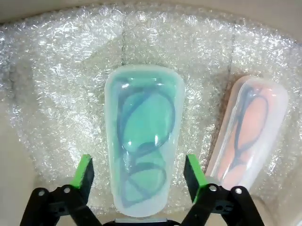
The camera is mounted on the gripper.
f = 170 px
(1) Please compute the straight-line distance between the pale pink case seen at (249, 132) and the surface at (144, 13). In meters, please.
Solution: 0.139
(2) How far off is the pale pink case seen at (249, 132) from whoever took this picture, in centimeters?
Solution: 14.5
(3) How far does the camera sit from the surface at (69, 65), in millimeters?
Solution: 128
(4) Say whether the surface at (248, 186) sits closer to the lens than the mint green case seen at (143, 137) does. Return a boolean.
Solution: false
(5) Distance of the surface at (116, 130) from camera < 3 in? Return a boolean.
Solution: false
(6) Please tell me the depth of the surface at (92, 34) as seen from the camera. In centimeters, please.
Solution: 11.7
